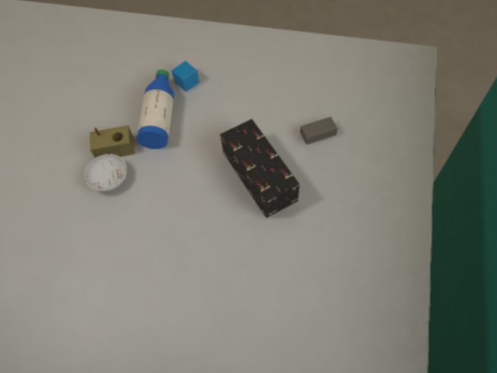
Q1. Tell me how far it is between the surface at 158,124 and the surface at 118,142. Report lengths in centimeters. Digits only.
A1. 9

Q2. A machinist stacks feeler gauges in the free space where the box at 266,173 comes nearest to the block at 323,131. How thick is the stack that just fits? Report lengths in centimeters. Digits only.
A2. 9

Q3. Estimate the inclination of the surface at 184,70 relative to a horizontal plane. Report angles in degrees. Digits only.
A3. 0

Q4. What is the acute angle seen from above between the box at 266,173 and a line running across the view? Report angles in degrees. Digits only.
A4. 61

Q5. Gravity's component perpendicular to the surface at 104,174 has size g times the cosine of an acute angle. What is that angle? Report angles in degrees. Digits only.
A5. 0

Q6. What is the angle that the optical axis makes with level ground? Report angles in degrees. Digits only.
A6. 60

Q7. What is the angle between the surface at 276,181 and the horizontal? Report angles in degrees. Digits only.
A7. 0

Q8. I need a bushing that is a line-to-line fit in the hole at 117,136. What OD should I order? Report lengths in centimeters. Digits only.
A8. 2

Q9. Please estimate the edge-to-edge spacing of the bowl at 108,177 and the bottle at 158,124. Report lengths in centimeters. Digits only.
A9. 5

